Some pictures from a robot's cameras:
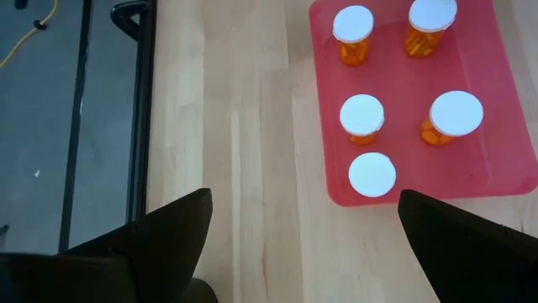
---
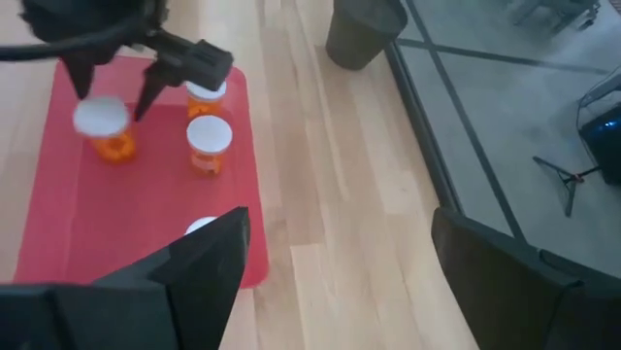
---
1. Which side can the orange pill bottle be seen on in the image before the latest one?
right
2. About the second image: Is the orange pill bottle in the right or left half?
left
